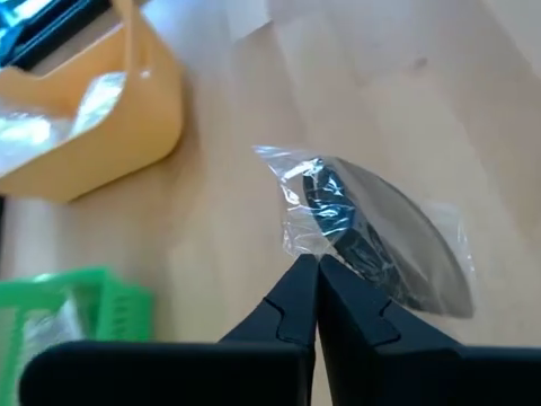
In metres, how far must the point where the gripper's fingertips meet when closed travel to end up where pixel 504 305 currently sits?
0.133

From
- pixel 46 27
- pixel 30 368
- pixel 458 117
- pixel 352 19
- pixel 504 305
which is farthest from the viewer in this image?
pixel 46 27

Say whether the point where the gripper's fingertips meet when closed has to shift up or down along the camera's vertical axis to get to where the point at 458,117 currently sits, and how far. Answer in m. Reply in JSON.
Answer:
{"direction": "up", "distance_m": 0.073}

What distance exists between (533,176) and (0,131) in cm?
43.6

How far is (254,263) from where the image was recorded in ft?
0.850

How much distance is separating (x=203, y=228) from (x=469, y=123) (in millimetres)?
200

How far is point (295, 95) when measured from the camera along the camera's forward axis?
0.947 ft

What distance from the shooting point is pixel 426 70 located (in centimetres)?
24.2

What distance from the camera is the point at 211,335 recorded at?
0.843 feet

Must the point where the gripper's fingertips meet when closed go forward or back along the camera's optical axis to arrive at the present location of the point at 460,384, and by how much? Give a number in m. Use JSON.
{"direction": "back", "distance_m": 0.074}

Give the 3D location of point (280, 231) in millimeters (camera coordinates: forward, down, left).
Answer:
(257, 20, -7)

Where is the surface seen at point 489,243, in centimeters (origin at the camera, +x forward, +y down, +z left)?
(19.3, 2.2, -11.9)

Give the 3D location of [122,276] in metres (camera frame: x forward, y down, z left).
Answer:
(0.317, 0.064, 0.128)

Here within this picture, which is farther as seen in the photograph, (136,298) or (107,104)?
(107,104)

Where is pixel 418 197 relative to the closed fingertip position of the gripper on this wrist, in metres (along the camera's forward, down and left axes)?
(0.110, -0.023, -0.077)

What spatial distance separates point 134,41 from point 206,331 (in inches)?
8.85

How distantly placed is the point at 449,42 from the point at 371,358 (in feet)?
0.816

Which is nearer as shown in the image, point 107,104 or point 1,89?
point 107,104

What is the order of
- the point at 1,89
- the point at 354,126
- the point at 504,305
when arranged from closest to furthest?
the point at 504,305 < the point at 354,126 < the point at 1,89

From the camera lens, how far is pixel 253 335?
60 millimetres

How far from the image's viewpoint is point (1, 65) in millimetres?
536

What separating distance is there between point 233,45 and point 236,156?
117 millimetres

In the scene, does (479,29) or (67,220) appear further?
(67,220)

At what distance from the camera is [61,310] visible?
29.5 cm

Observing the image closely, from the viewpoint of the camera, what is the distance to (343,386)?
0.075m

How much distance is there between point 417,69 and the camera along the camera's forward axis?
245 millimetres

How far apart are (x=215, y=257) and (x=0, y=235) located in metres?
0.313
